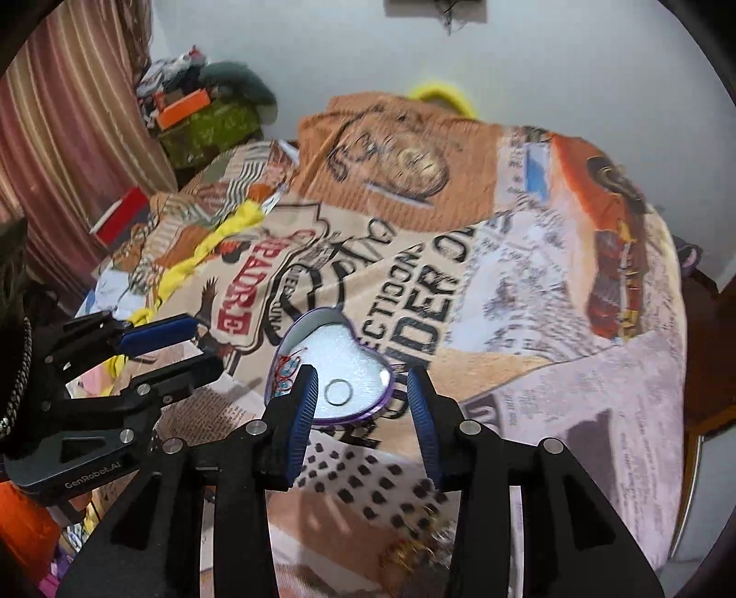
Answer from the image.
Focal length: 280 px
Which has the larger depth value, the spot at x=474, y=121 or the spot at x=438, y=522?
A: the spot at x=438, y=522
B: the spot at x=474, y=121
B

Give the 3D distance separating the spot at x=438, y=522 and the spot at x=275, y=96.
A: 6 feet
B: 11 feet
A

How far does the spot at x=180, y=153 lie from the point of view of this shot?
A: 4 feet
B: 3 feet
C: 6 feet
A

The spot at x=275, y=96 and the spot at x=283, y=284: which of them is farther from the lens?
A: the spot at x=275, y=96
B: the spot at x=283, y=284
A

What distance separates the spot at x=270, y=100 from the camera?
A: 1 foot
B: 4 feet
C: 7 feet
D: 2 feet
B

